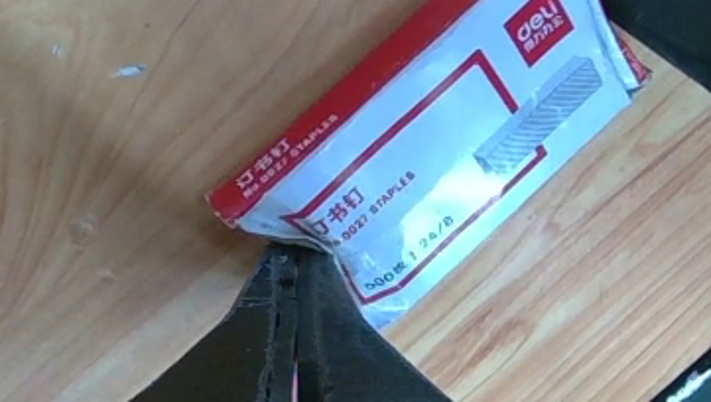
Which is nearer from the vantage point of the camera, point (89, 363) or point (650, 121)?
point (89, 363)

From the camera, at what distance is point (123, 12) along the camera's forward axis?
11.9cm

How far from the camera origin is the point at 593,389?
8.37 inches

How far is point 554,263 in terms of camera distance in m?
0.18

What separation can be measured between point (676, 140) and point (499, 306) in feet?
0.17

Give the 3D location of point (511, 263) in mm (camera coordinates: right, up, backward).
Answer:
(32, -13, -178)

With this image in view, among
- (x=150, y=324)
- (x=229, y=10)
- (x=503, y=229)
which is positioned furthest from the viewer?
(x=503, y=229)

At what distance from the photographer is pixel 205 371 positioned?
90 mm

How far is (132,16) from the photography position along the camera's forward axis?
0.12 meters

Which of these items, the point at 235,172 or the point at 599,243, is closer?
the point at 235,172

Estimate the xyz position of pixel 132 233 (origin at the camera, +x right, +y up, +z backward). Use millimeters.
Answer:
(-36, -5, -137)

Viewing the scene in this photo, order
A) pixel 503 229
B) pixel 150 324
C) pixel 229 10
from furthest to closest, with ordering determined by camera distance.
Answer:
pixel 503 229 → pixel 150 324 → pixel 229 10

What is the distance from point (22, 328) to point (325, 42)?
0.07 m

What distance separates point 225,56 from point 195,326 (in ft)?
0.17

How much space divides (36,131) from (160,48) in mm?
22

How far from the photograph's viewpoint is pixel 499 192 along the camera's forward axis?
149 millimetres

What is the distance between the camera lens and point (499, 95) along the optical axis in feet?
0.46

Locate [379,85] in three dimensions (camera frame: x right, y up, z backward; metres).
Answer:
(0.003, 0.018, -0.133)

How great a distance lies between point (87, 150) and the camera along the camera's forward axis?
126mm

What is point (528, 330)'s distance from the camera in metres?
0.19

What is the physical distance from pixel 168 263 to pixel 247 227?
17 millimetres

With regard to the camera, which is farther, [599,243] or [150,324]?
[599,243]

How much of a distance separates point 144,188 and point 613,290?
0.11m
